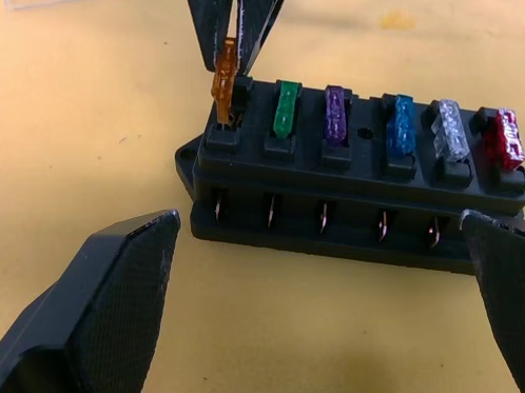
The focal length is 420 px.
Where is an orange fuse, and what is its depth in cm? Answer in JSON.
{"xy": [224, 82], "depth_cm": 11.1}
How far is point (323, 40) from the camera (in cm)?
19.7
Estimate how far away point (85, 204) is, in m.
0.132
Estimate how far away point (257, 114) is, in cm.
12.5
